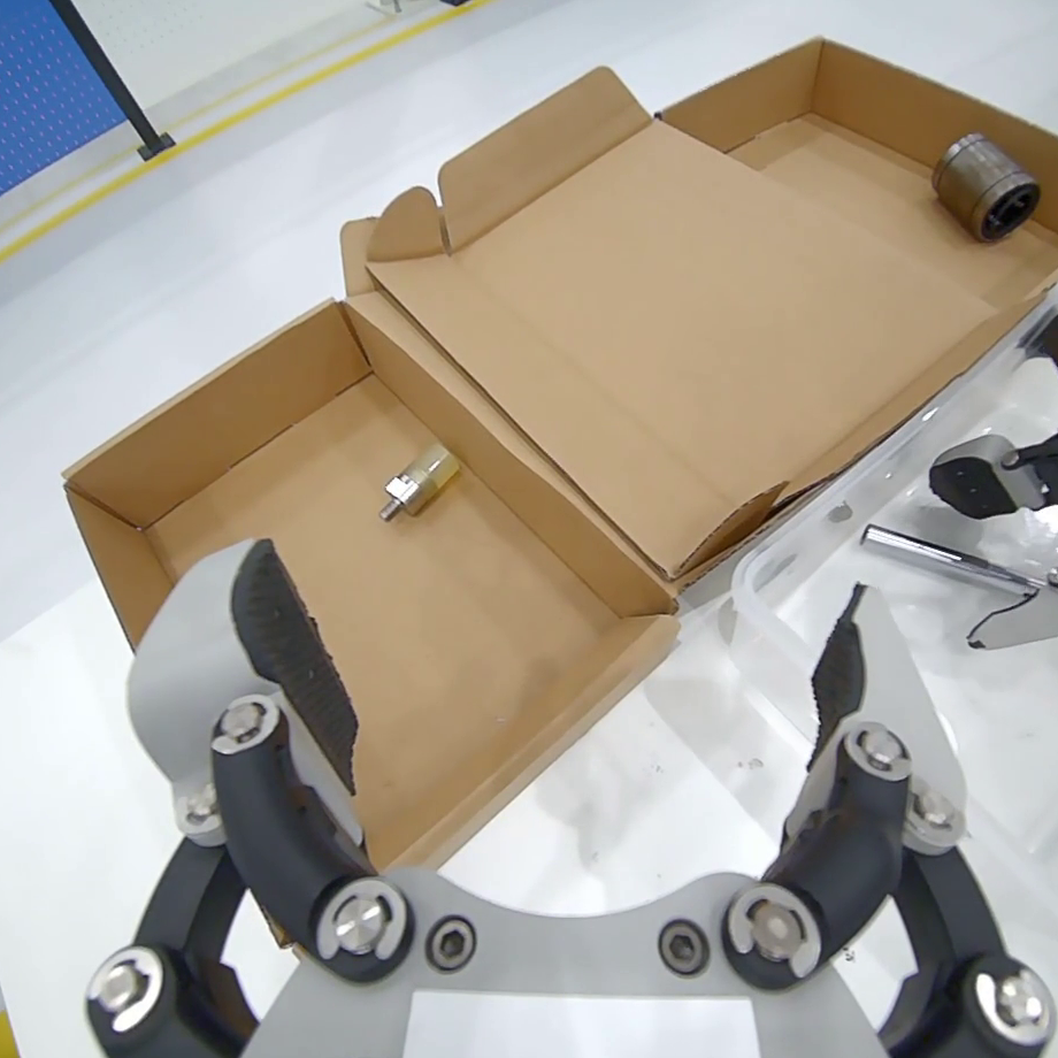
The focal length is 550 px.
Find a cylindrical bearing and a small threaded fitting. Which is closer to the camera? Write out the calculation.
Cylindrical bearing: pixel (987, 188), depth ≈ 39.8 cm
Small threaded fitting: pixel (415, 485), depth ≈ 35.3 cm
Compare the depths: 35.3 < 39.8
Answer: small threaded fitting
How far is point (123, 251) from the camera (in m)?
1.74
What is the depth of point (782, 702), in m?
0.29
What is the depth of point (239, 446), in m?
0.39
